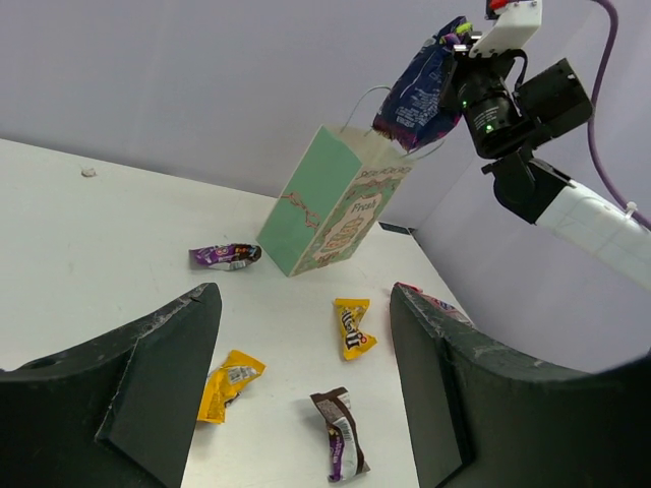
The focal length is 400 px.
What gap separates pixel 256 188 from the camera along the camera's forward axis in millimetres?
938

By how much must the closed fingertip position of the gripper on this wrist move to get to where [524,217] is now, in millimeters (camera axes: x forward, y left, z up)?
(311, -245, 52)

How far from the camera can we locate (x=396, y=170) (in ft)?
2.391

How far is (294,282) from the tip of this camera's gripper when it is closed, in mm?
618

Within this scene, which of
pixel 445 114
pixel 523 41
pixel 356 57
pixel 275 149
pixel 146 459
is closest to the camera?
pixel 146 459

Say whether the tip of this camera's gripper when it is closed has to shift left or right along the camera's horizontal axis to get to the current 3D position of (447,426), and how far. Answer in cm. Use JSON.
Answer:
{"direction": "right", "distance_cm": 3.2}

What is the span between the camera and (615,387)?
4.0cm

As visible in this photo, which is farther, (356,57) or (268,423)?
(356,57)

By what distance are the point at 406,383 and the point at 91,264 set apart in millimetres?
579

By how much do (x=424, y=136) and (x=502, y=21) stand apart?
0.172 meters

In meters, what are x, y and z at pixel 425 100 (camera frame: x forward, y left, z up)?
(0.541, -0.147, 0.201)

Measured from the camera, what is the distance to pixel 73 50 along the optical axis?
0.630 meters

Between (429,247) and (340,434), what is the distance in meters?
0.760

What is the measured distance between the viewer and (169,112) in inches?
29.49

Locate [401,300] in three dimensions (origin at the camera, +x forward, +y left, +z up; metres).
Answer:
(0.129, -0.027, -0.017)

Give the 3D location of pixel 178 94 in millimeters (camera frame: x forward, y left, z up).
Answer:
(732, 257, 284)

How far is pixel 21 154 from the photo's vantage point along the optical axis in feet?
2.214

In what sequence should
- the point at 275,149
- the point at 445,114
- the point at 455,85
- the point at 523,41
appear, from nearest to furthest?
1. the point at 523,41
2. the point at 455,85
3. the point at 445,114
4. the point at 275,149

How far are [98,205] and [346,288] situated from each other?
48.3cm

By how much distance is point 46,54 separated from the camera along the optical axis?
0.623 meters

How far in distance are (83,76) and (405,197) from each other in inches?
31.41

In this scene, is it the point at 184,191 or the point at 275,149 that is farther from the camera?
the point at 275,149

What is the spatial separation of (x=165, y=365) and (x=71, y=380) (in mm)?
37

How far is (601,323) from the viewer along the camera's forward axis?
79.3 cm

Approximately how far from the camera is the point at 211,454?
464 millimetres

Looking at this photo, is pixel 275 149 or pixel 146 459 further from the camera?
pixel 275 149

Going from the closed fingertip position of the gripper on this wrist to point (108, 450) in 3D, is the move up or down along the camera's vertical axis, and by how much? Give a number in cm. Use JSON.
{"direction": "down", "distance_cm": 2.1}
